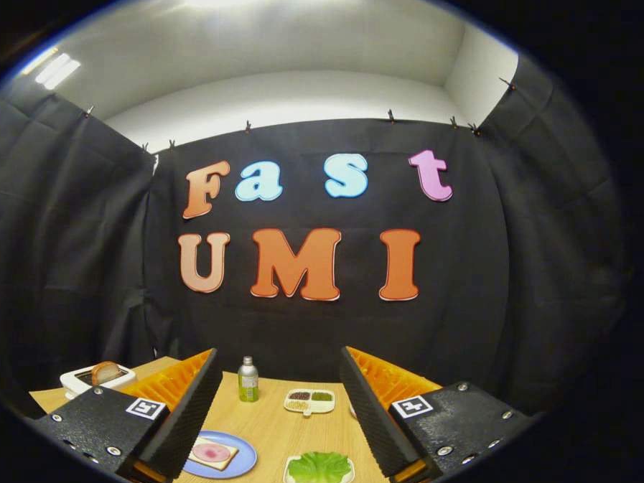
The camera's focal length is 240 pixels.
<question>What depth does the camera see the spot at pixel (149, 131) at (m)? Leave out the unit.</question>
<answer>1.946</answer>
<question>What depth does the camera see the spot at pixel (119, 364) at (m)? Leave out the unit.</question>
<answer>0.715</answer>
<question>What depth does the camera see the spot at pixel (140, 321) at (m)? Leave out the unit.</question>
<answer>0.936</answer>
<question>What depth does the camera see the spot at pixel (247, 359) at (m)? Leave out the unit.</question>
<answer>0.588</answer>
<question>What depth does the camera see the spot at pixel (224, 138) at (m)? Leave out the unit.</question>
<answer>1.266</answer>
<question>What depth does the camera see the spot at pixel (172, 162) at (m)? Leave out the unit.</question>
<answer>1.275</answer>
